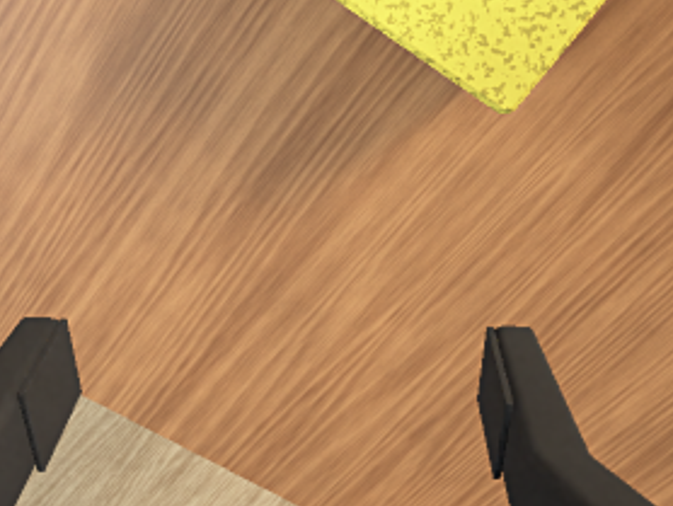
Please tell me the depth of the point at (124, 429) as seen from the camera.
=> 142.6 centimeters
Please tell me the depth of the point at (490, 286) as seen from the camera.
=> 24.6 centimeters
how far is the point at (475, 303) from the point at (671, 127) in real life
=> 8.3 centimeters
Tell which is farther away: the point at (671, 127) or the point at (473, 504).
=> the point at (473, 504)
